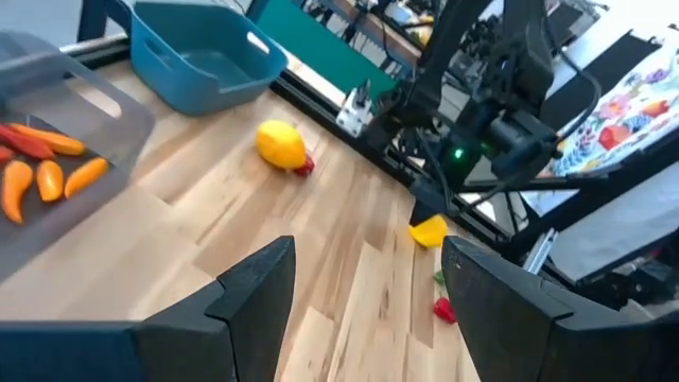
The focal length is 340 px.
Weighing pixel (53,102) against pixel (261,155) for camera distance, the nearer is pixel (53,102).
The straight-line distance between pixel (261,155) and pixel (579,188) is 53.9 cm.
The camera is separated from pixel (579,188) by 59.2 cm.
